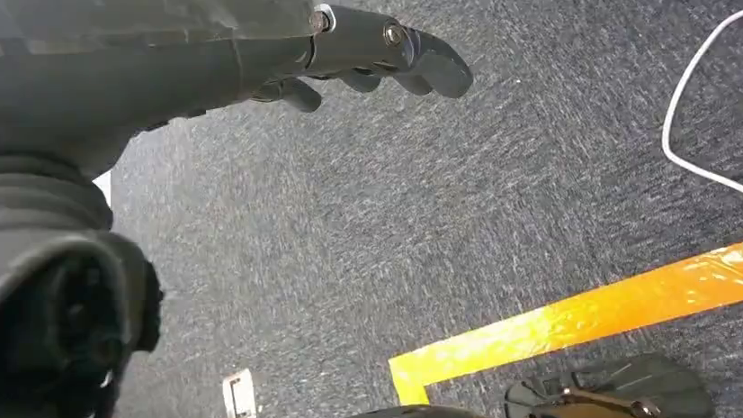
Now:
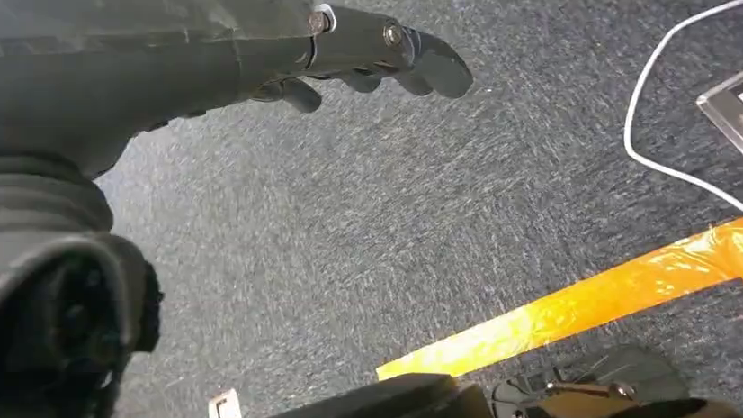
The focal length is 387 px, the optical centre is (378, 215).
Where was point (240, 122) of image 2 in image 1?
[261, 105]
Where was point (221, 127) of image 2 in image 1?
[241, 110]
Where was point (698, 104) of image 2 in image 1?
out of view
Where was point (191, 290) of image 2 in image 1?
[208, 270]
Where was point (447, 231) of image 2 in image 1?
[467, 225]
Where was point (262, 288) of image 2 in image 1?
[278, 272]
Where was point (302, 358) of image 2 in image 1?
[315, 345]
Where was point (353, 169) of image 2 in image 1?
[373, 158]
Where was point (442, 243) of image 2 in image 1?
[461, 238]
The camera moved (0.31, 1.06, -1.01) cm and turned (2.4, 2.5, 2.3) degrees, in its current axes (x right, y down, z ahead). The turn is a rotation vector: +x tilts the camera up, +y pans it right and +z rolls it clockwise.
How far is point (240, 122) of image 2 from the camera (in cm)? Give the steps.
Match in image 1: (261, 105)
Lens distortion: small
Corrected for the turn = (261, 105) rotated by (-2.4, -2.5, -2.3) degrees = (240, 126)
Disparity in y = 126 - 122 = 4 px, too small to triangulate
Depth ~ 93.3 cm
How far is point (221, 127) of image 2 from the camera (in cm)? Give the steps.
Match in image 1: (241, 110)
Lens distortion: small
Corrected for the turn = (241, 110) rotated by (-2.4, -2.5, -2.3) degrees = (219, 132)
Disparity in y = 132 - 127 = 5 px, too small to triangulate
Depth ~ 98.1 cm
